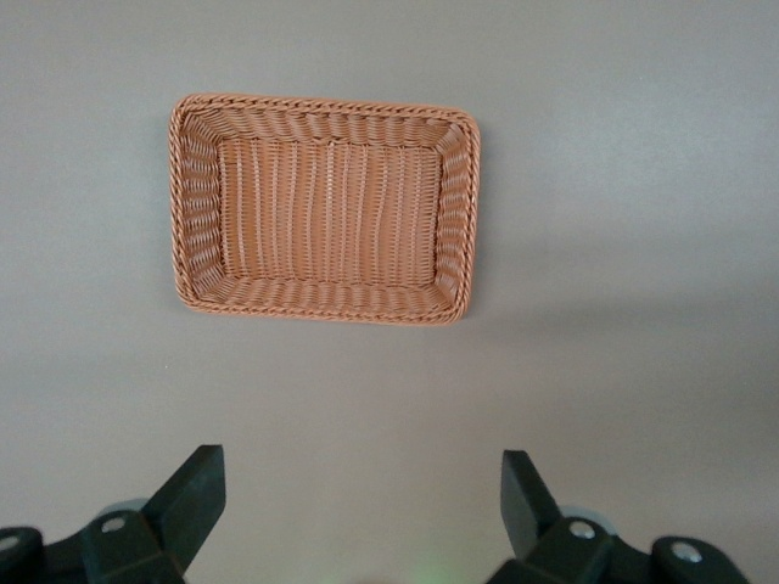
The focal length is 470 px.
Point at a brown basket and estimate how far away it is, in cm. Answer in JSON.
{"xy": [323, 209], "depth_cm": 59.2}
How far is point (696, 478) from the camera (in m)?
0.661
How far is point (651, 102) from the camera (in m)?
0.572
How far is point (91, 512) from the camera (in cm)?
66.7
